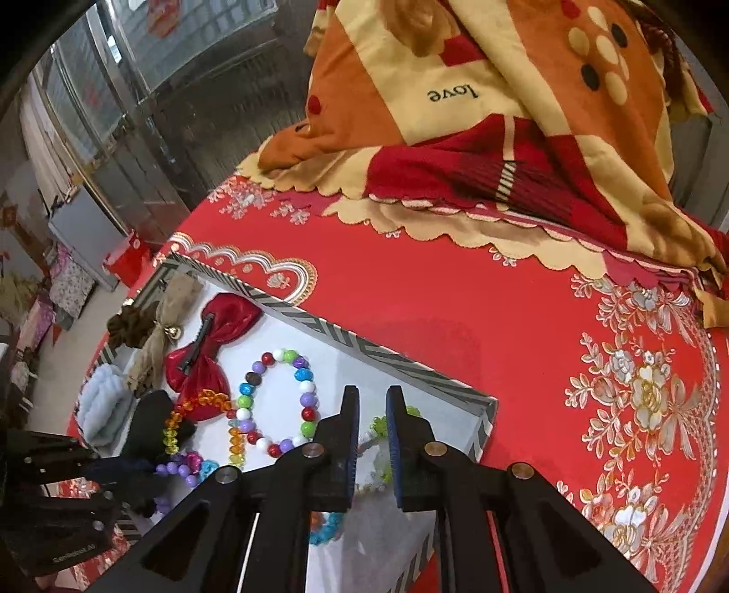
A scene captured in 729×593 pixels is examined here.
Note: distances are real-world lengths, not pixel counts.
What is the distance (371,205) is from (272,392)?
19.6cm

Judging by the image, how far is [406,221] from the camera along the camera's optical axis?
24.0 cm

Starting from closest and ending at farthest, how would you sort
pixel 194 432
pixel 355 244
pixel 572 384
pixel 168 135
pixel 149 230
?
pixel 572 384
pixel 194 432
pixel 355 244
pixel 168 135
pixel 149 230

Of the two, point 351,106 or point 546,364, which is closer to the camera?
point 546,364

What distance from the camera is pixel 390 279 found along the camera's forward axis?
0.711 feet

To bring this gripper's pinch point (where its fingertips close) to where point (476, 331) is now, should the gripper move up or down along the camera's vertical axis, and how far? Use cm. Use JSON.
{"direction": "up", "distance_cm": 3.1}

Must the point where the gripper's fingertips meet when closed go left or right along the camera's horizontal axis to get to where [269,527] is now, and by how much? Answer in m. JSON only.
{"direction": "left", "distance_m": 0.023}

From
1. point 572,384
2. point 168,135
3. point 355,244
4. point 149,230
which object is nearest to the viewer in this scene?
point 572,384

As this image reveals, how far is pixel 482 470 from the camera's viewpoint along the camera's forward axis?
0.070 metres

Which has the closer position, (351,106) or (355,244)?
(355,244)

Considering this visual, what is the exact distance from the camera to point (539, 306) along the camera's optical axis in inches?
7.16

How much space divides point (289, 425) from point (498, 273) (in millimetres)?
190

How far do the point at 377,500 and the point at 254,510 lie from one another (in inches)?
3.81

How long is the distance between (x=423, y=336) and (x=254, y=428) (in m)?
0.132

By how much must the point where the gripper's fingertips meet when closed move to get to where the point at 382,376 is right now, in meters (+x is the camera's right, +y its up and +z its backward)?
(0.009, 0.004, -0.044)

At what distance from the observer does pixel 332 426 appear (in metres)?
0.092

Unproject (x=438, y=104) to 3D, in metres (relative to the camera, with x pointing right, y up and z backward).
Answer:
(0.081, 0.250, -0.241)

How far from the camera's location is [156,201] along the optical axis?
40.42 inches

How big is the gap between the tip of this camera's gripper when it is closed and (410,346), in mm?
66

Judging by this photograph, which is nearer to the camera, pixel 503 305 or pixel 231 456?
pixel 231 456

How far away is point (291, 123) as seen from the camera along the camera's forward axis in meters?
0.537

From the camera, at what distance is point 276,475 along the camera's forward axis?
6.5 centimetres

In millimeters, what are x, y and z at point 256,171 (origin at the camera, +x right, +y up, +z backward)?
(-169, 233, -360)

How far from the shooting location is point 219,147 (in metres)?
0.674

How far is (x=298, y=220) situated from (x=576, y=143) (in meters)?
0.305

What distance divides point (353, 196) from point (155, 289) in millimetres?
239

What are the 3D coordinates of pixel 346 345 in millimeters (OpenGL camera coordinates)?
(-12, -13, -169)
